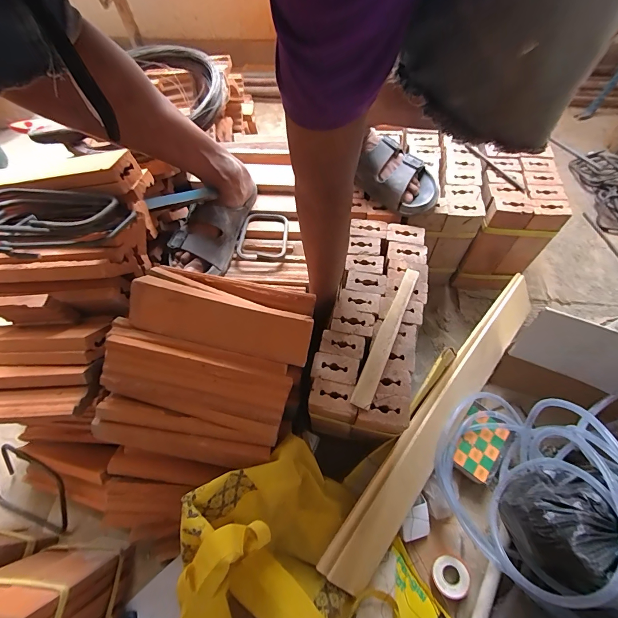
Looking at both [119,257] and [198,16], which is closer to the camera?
[119,257]

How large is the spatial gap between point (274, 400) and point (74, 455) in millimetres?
357

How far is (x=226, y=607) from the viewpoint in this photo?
0.42 meters

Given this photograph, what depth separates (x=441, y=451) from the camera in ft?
1.76

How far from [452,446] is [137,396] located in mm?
491

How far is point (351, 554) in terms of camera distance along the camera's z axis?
451mm

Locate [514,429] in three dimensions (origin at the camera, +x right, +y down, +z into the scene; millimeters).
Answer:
(351, 206, 561)

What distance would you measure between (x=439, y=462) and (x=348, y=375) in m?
0.24

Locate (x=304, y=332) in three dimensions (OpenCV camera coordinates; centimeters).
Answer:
(-0.6, 3.0, 42.0)

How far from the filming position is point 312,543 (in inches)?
18.33

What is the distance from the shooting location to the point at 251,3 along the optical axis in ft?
3.86

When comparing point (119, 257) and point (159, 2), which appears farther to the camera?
point (159, 2)

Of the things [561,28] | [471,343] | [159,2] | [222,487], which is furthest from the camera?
[159,2]

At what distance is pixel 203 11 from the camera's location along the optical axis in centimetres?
120.3

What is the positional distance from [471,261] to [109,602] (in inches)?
34.14

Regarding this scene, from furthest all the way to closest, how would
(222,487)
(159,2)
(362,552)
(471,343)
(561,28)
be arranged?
1. (159,2)
2. (471,343)
3. (362,552)
4. (222,487)
5. (561,28)

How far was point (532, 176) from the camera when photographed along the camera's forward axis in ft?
2.04

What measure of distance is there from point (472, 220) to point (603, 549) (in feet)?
1.59

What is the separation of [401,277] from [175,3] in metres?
1.37

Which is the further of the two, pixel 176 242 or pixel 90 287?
pixel 176 242

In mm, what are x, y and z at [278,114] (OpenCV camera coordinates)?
(-104, -668, 1145)

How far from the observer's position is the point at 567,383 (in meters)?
0.56

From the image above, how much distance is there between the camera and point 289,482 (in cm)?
49.3
